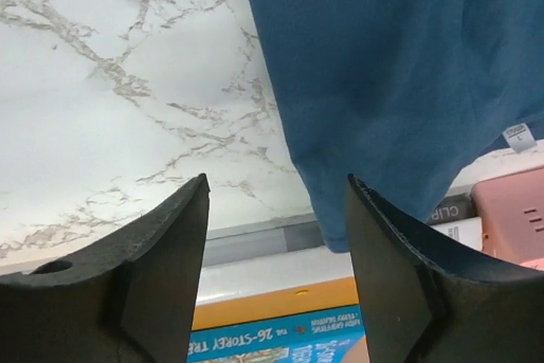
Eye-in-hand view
(1) gripper axis vs the blue fabric at x=436, y=14: inside 4.3 cm?
a: No
b: Yes
Solution: a
(2) Along the gripper's pointing direction, would the blue fabric at x=436, y=14 lie beyond a 9 cm advance?
a: Yes
b: No
Solution: b
